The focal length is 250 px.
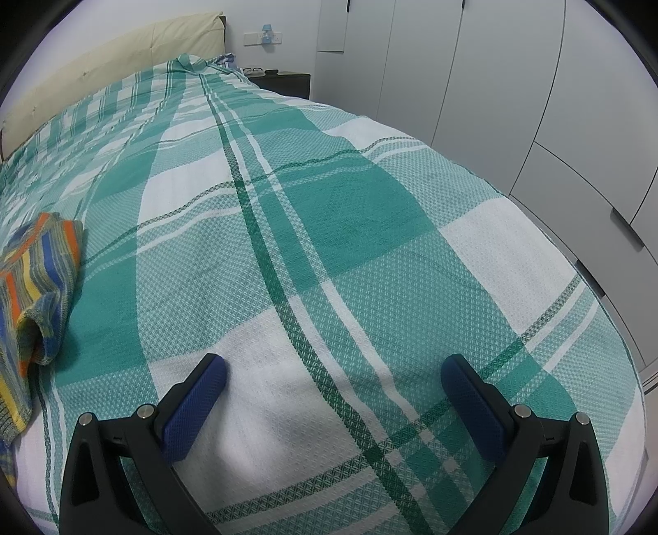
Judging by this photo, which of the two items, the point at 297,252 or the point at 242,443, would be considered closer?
the point at 242,443

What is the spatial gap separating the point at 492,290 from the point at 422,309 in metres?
0.04

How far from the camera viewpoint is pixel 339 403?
8.1cm

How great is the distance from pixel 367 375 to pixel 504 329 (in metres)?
0.07

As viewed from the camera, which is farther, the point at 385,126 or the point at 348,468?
the point at 385,126

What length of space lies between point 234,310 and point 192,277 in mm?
30

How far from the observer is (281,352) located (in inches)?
3.46

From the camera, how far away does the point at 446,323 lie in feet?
0.32

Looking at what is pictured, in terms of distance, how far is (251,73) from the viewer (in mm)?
1055

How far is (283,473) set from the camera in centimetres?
6.5

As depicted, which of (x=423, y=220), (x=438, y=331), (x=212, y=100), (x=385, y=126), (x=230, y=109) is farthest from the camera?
(x=212, y=100)

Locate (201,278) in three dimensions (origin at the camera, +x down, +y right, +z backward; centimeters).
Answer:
(-0.2, -6.0, -10.4)

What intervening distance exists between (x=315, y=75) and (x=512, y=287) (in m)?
1.90

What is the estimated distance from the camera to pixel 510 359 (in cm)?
9.0

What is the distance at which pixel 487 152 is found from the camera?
2.177 ft

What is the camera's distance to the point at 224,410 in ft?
0.25

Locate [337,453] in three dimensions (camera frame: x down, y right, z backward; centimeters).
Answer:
(5.7, 0.1, -7.1)

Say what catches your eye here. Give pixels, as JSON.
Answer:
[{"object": "striped garment", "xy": [32, 296]}]
